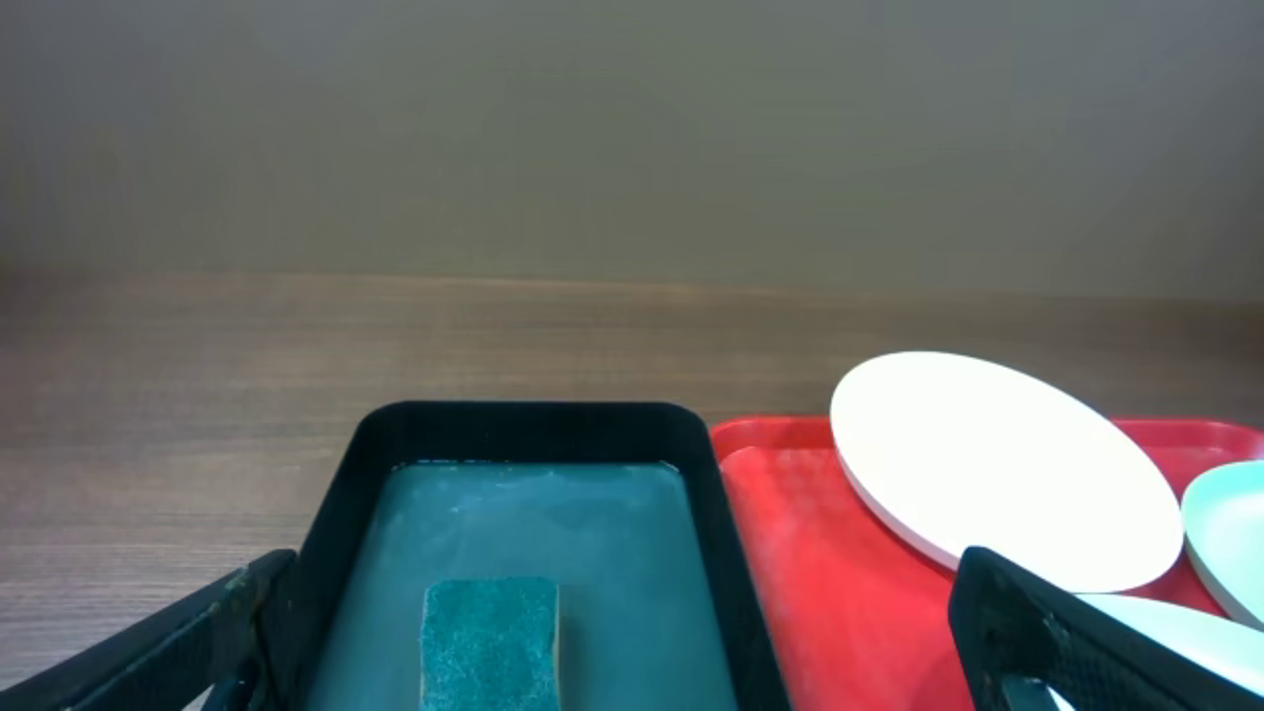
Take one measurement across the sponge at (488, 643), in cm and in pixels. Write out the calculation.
True size ≈ 5.0 cm
Opposite edges: (421, 643), (553, 643)
Size in the image = 553 - 421 = 132 px
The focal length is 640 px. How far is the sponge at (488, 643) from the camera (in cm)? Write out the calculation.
Distance from the camera = focal length × true size / size in the image = 640 × 5.0 / 132 = 24.2 cm
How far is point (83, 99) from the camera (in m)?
0.514
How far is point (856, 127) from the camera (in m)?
0.565
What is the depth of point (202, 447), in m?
0.376
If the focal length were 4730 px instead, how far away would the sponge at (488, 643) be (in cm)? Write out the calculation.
Distance from the camera = focal length × true size / size in the image = 4730 × 5.0 / 132 = 179.2 cm
